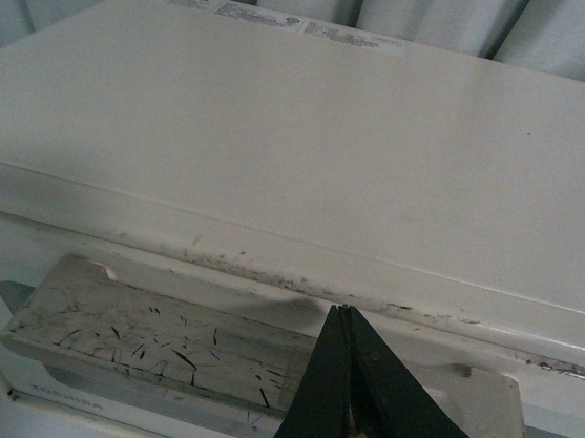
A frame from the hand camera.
lens-to-spot at pixel (119,191) distance (centimeters): 12
the spot at pixel (425,382) depth from viewpoint (centimeters): 11
distance from the spot at pixel (394,58) to the spot at pixel (119,191) (centimeters): 17
camera range gap the spot at pixel (394,58) over the spot at pixel (306,293) (centimeters): 12
measured depth of the spot at pixel (19,64) (centimeters): 16
